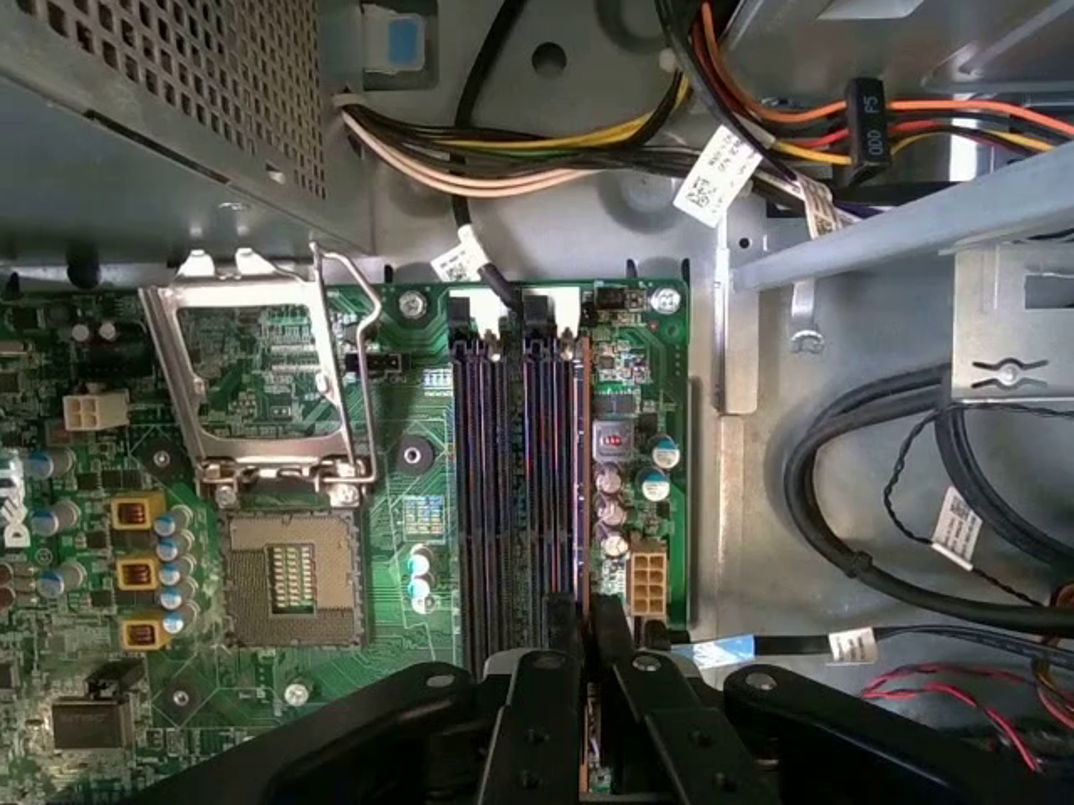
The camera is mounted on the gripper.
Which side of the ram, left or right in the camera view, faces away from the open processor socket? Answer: right
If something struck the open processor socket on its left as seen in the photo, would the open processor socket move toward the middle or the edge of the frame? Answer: the middle
